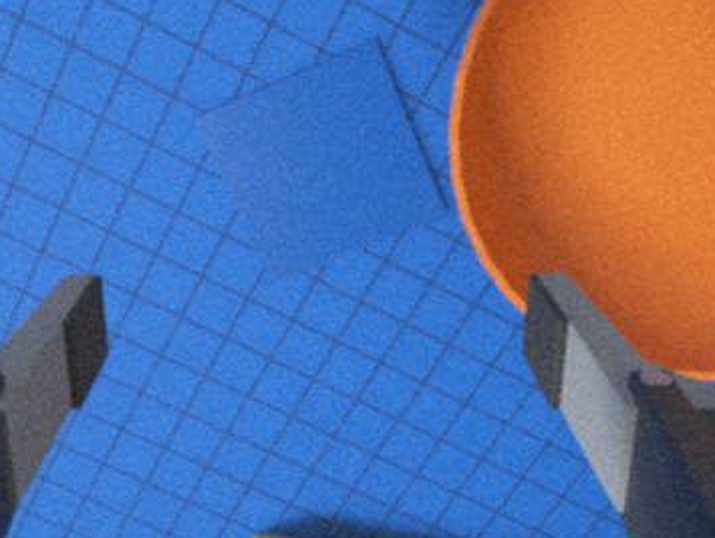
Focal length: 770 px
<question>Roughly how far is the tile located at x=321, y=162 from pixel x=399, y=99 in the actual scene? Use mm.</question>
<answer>about 38mm</answer>
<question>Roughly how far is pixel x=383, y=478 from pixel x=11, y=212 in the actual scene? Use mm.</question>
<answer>about 196mm</answer>
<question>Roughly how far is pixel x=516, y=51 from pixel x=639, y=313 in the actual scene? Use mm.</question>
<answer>about 110mm</answer>
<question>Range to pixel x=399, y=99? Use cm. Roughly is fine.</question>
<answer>about 29cm</answer>
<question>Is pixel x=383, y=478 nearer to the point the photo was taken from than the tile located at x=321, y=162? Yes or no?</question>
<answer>no</answer>
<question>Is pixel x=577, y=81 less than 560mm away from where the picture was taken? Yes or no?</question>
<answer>yes</answer>
